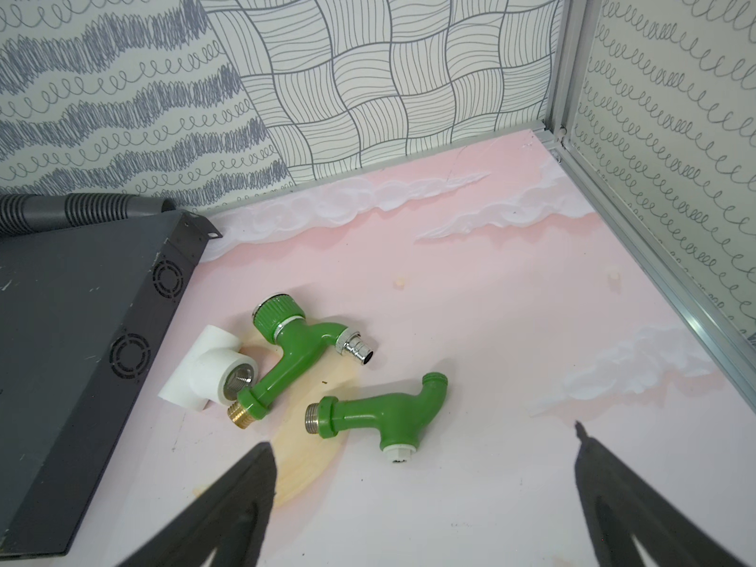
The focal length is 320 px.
Question: Give the straight-line distance between the green tap at pixel 397,414 and the tool tip. Tell me briefly.
Answer: About 13.9 centimetres straight-line.

